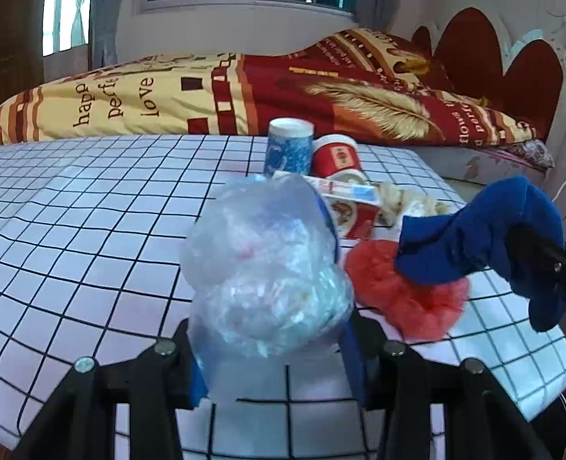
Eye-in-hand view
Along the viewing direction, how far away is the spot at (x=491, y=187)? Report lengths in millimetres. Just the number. 125
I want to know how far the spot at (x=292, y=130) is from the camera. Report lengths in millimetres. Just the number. 308
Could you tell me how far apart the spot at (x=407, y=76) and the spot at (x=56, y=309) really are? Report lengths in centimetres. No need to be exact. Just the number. 148
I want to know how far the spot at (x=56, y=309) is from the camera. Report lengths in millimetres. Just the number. 170
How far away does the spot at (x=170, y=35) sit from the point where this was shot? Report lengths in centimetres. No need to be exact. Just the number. 149
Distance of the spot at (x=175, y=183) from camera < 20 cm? no
